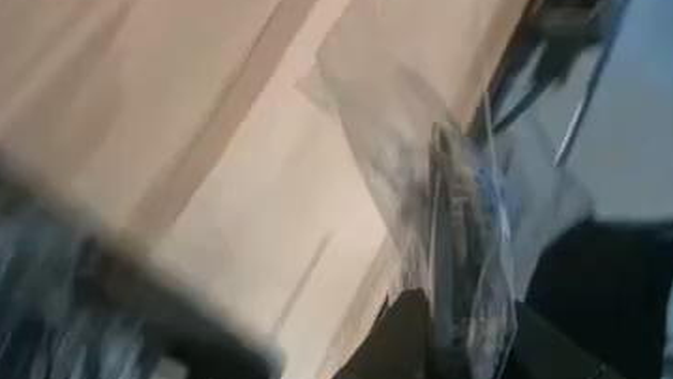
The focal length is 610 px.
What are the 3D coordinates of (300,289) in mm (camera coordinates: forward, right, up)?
(280, -16, -46)

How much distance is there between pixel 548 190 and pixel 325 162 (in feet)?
2.21

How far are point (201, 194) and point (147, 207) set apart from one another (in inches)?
0.87

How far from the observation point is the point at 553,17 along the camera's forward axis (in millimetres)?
374

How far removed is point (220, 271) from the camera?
250 mm

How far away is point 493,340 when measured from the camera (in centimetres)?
8.1

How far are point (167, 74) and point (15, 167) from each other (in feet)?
0.20

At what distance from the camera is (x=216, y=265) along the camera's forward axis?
248 millimetres

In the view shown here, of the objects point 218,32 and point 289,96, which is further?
point 289,96

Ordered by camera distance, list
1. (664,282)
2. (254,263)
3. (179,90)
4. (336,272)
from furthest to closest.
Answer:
(664,282) → (336,272) → (254,263) → (179,90)

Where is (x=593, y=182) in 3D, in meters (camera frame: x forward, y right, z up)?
(0.970, 0.427, 0.011)

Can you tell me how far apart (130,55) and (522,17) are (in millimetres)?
269

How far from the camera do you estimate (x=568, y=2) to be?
37.4 cm

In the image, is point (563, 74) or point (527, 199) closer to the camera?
point (563, 74)

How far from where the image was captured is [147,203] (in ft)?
0.74

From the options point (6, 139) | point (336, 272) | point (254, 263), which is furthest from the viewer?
point (336, 272)

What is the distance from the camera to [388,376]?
70mm

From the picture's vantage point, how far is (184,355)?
202mm

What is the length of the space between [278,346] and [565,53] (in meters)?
0.25

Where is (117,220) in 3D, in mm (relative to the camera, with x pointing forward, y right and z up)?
(219, -75, -11)

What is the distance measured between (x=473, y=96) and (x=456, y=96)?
2.0cm

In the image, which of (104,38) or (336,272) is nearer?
(104,38)

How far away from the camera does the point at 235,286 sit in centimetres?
25.5
